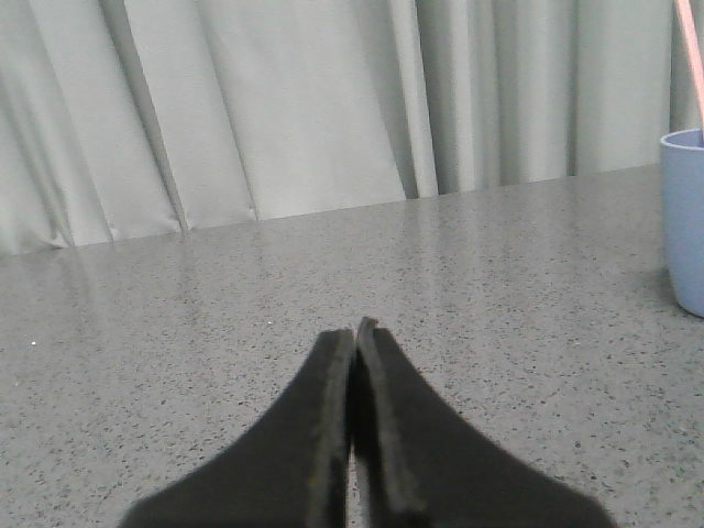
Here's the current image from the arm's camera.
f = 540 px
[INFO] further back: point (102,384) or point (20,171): point (20,171)
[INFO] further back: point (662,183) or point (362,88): point (362,88)
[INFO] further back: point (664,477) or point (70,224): point (70,224)
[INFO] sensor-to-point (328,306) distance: 41 cm
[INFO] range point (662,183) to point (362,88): 40 cm
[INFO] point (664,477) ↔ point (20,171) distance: 71 cm
